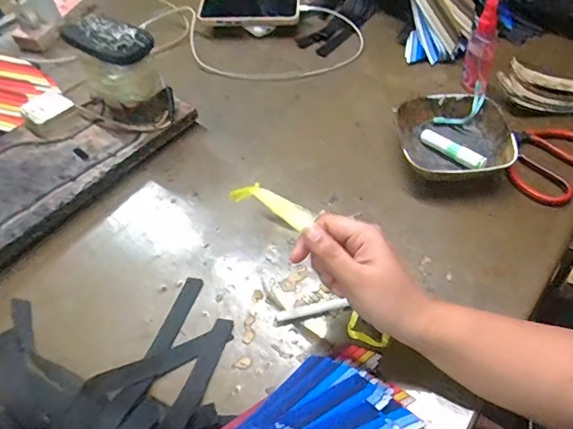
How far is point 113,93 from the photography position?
21.81 inches

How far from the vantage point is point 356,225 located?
35.3cm

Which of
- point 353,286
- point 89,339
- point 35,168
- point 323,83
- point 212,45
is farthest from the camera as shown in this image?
point 212,45

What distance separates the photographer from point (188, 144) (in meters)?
0.59

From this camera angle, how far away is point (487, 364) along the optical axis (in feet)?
1.08

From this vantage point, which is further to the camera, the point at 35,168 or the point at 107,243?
the point at 35,168

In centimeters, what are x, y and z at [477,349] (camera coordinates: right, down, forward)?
(14.7, 10.4, 33.0)

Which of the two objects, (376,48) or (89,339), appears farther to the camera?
(376,48)

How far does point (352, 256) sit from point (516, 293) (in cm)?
18.7

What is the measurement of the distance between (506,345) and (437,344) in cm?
5.4

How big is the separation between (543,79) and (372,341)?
426mm

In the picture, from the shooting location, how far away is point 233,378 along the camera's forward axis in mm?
402

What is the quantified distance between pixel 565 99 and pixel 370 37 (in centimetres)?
30.9

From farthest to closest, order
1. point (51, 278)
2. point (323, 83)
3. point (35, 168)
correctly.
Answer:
point (323, 83), point (35, 168), point (51, 278)

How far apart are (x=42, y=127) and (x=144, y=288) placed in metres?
0.26

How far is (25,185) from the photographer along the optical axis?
0.55 m

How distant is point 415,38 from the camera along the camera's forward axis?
26.75 inches

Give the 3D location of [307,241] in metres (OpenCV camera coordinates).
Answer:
(0.018, 0.020, 0.349)

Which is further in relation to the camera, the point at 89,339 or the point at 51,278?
the point at 51,278

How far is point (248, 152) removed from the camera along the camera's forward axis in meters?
0.58

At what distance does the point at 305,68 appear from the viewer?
0.68m

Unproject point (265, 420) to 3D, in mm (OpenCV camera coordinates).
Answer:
(-14, 154, 341)

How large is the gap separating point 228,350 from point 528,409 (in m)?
0.26
